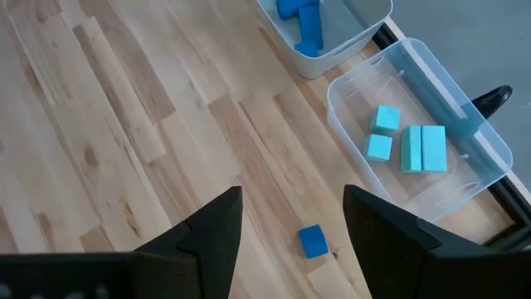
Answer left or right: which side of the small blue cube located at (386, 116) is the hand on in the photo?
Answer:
left
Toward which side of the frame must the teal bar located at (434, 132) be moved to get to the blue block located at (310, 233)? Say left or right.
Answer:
left
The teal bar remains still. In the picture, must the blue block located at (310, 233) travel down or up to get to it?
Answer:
up
